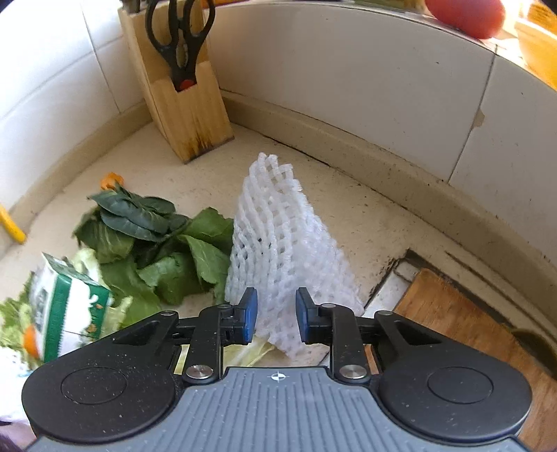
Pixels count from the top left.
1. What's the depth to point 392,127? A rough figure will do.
About 20 cm
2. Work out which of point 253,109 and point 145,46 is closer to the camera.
Point 145,46
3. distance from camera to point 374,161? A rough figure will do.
About 23 cm
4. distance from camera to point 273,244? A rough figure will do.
About 13 cm
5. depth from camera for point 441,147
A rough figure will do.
About 18 cm
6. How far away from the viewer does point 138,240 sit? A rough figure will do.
About 19 cm
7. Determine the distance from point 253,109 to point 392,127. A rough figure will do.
About 18 cm
